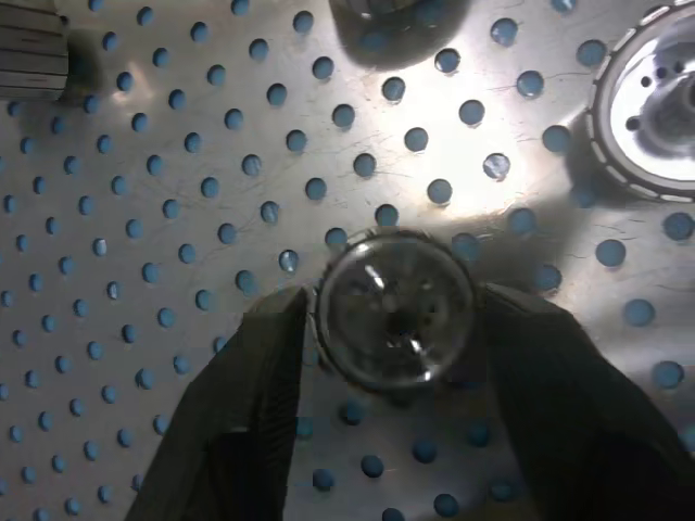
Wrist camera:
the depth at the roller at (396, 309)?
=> Close to 9.9 centimeters.
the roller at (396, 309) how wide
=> 3.8 centimeters
